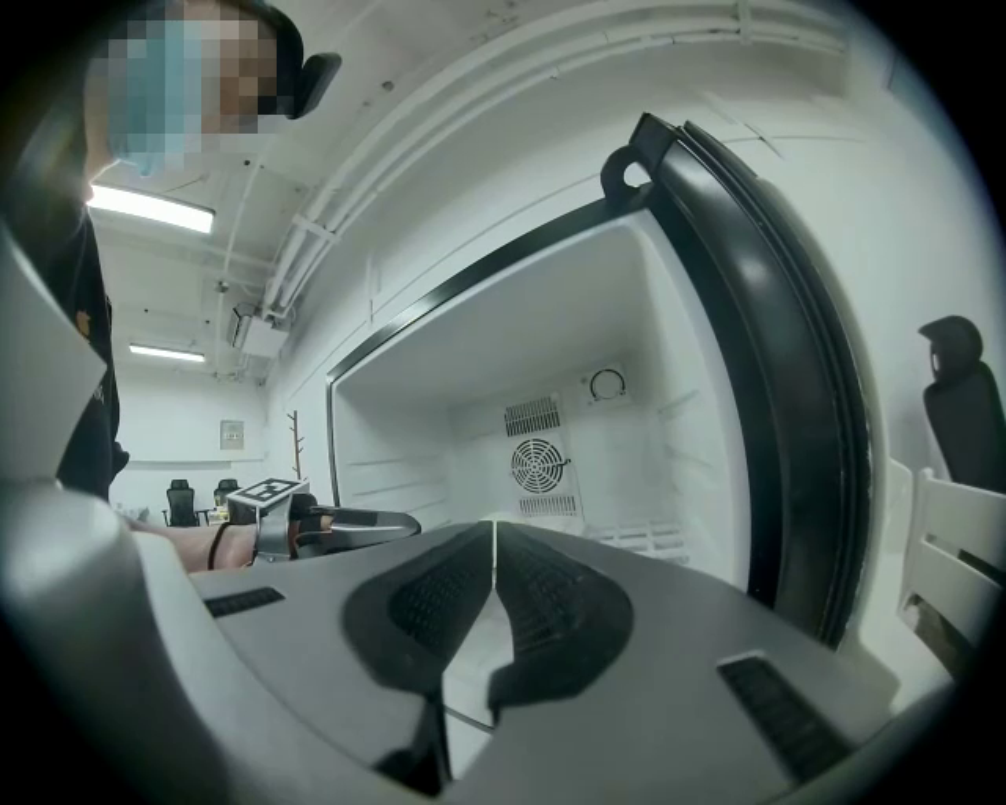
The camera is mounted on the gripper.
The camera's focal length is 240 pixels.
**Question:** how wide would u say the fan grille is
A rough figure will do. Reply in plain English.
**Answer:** About 0.08 m across.

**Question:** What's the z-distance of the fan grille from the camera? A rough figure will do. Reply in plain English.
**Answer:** It's about 0.33 m away.

